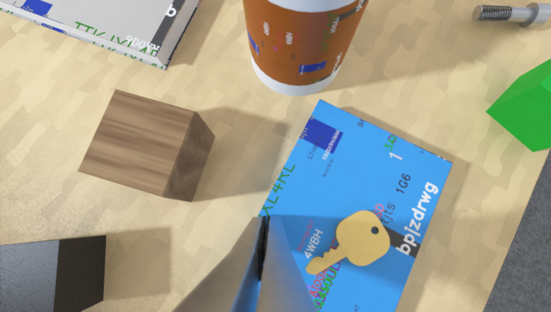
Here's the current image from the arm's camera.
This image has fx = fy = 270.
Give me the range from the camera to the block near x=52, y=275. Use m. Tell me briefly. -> 0.123 meters.
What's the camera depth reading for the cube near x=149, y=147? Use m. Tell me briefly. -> Maybe 0.128 meters.
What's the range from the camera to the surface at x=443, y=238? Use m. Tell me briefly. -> It's 0.161 meters away.
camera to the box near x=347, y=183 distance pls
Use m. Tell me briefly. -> 0.147 meters, roughly.
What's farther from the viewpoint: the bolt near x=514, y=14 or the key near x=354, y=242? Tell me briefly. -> I'd go with the bolt.
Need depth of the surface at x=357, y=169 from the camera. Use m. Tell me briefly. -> It's roughly 0.148 meters from the lens.
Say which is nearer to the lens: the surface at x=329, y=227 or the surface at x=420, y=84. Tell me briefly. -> The surface at x=329, y=227 is in front.
